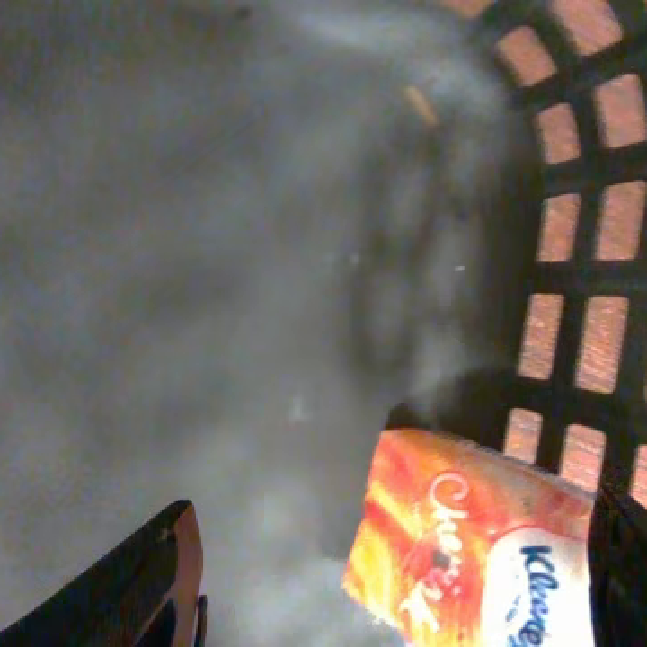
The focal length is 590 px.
The alignment correction needed for the packet in the gripper's frame is 2.2 cm right and 4.7 cm down.
The gripper's remaining advance to be level with the packet is 3.2 cm.
